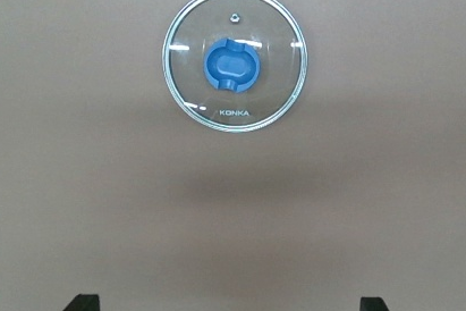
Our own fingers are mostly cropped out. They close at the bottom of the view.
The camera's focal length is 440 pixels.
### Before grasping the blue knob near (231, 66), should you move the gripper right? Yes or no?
no

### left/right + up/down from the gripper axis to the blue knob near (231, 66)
left 0.8 inches, then up 4.5 inches

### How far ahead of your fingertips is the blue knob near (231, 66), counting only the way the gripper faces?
roughly 13.0 inches

